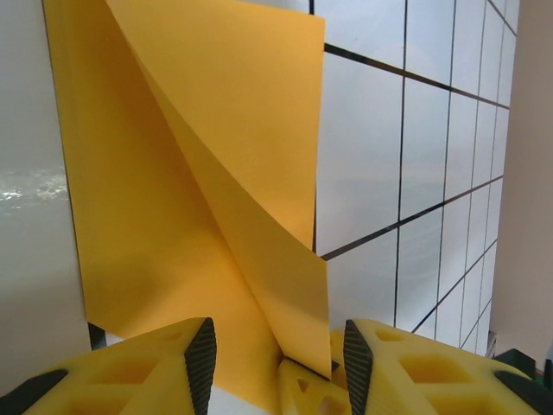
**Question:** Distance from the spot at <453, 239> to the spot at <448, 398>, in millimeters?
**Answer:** 327 millimeters

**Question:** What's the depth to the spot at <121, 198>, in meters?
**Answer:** 0.094 meters

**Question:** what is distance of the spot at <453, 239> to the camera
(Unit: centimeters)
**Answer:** 34.5 centimeters

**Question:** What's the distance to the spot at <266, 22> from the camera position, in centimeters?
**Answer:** 12.6 centimeters

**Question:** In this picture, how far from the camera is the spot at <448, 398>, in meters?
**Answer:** 0.056 meters

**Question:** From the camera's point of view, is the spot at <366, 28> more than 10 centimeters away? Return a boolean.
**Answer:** True

